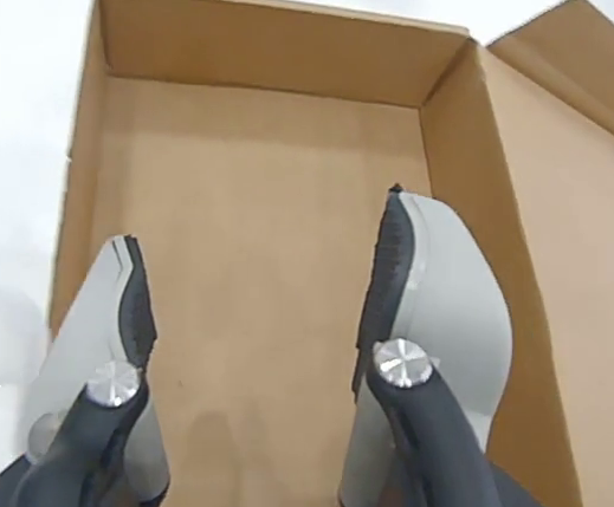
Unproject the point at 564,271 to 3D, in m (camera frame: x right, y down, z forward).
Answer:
(0.130, 0.009, 0.290)

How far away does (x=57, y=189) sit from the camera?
0.307m

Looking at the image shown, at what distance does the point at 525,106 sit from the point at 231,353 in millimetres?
224

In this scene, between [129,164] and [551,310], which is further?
[129,164]

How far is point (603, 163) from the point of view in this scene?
15.05 inches

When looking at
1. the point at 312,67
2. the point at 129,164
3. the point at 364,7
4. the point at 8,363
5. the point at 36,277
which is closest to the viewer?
the point at 8,363

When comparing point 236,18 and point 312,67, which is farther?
point 312,67

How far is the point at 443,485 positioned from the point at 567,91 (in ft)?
1.191

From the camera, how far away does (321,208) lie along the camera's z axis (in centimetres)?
33.6

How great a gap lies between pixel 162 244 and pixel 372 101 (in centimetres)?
17.1

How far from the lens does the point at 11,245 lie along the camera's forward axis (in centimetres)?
28.9

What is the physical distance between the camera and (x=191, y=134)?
13.17 inches

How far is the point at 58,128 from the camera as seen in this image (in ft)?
1.055

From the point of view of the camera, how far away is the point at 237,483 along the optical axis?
267 millimetres

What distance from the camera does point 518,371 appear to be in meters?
0.278

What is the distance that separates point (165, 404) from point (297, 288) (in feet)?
0.303

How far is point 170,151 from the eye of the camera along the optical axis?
1.073ft

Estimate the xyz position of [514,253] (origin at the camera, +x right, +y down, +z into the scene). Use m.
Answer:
(0.103, 0.000, 0.288)

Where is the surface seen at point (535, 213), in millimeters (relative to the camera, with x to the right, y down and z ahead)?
(117, -21, 295)

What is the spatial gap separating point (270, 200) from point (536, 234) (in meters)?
0.146

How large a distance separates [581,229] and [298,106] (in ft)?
0.605

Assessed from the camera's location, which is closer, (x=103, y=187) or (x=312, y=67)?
(x=103, y=187)

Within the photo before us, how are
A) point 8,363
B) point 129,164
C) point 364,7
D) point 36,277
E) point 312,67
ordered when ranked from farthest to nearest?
point 364,7 > point 312,67 > point 129,164 > point 36,277 > point 8,363
